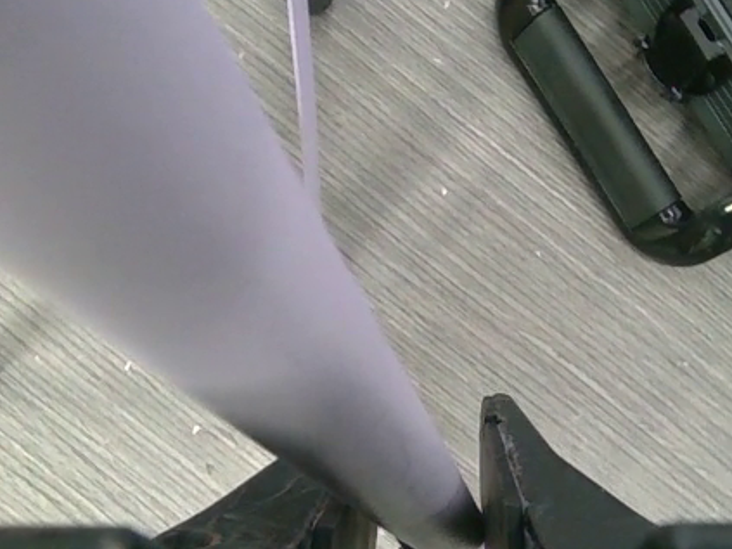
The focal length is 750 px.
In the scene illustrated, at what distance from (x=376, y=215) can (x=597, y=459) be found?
12.9cm

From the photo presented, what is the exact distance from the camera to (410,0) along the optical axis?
1.020 feet

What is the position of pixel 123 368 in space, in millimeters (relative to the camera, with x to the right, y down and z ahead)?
(-89, 35, 288)

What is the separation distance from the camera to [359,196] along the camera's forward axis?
29.8 centimetres

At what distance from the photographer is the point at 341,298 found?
6.8 cm

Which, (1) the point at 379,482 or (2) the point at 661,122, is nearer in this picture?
(1) the point at 379,482

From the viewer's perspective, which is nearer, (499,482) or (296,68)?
(499,482)

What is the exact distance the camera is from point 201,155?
0.156ft

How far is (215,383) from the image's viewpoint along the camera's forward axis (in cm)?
6.3

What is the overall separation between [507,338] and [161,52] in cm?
25.7

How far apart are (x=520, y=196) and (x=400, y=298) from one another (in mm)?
63

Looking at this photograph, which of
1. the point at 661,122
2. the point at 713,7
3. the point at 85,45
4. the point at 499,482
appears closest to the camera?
the point at 85,45

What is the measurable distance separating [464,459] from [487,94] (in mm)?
146

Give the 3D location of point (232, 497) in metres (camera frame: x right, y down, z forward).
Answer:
(-0.016, 0.027, 0.091)

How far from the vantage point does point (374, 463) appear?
3.41 inches

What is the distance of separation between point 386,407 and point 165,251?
39 millimetres

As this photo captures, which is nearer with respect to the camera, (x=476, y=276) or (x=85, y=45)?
(x=85, y=45)

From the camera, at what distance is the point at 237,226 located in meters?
0.052

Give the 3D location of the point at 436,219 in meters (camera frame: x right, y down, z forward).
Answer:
(0.029, -0.021, 0.296)

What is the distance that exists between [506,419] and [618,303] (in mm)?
187

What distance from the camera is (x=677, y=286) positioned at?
0.954ft

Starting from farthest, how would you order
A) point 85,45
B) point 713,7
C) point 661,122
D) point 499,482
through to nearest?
point 661,122 → point 713,7 → point 499,482 → point 85,45

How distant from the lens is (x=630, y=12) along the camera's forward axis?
0.284m
